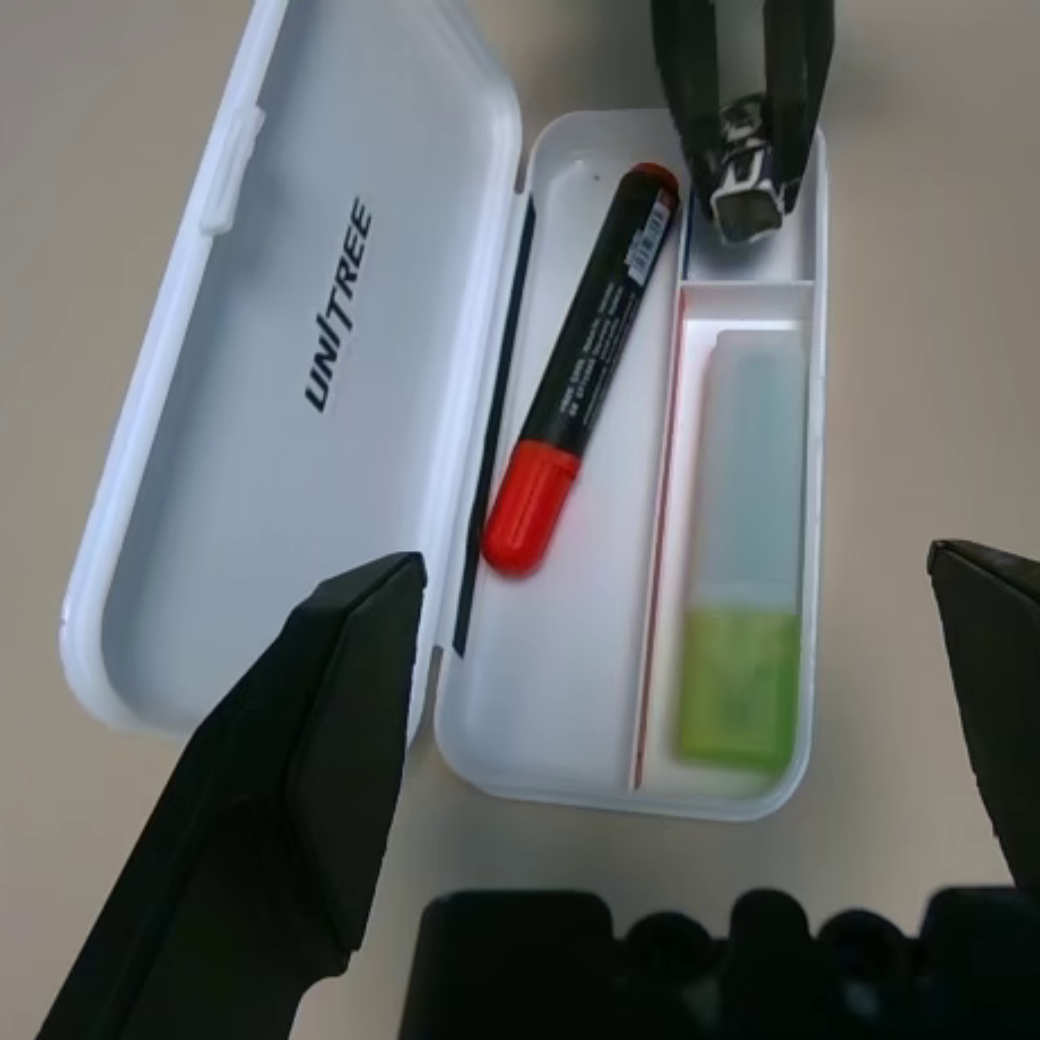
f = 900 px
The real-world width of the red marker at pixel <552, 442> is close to 1.6 cm.
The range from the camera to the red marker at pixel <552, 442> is 22.6 cm.
